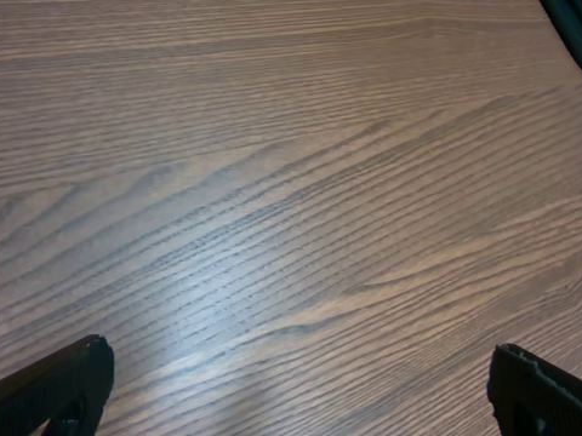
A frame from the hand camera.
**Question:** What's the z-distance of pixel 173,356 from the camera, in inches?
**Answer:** 9.0 in.

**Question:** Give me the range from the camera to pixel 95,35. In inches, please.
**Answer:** 10.8 in.

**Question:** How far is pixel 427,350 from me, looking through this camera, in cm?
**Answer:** 28.2 cm.

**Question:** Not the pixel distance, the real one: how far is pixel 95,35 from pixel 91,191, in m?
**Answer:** 0.116 m.

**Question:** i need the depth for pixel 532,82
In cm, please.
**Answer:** 43.0 cm.

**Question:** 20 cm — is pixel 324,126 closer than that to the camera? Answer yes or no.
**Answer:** No.

